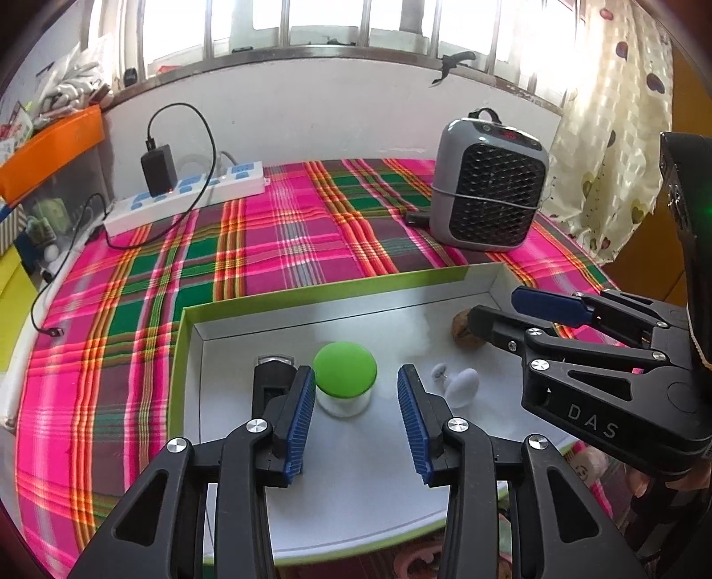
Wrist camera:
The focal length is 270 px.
(1) Which one is more distant from the lens: the spot at <282, 209> or the spot at <506, 190>?
Solution: the spot at <282, 209>
(2) distance the spot at <452, 249> and the spot at <282, 209>
[centimeters]
Solution: It's about 19 centimeters.
(3) Please estimate how far the spot at <449, 149> lies from the spot at <298, 249>. [centimeters]
Solution: About 16 centimeters, straight-line.
(4) What's the depth of the spot at <567, 333> in this frame? [centimeters]
Solution: Roughly 20 centimeters.
(5) Depth ordering question: the spot at <298, 249> in front of the spot at <449, 149> relative to the camera?
Solution: No.
